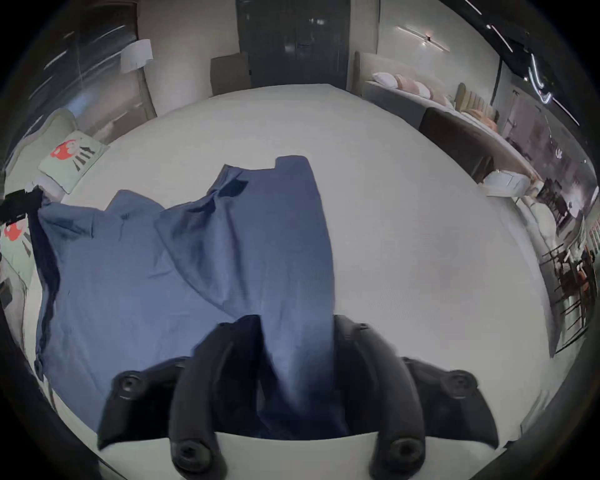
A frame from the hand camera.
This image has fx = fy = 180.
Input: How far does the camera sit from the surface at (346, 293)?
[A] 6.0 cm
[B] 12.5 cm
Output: [B] 12.5 cm
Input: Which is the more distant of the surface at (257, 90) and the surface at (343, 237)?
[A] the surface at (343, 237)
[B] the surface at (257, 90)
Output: [B] the surface at (257, 90)
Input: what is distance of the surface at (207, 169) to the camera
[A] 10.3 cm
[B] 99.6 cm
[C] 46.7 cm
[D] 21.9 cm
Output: [D] 21.9 cm
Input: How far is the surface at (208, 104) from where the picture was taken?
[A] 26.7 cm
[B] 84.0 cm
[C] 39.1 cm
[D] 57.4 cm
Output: [D] 57.4 cm
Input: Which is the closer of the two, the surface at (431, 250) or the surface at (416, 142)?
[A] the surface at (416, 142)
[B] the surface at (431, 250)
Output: [B] the surface at (431, 250)
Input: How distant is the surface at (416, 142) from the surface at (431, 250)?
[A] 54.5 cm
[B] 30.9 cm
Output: [B] 30.9 cm
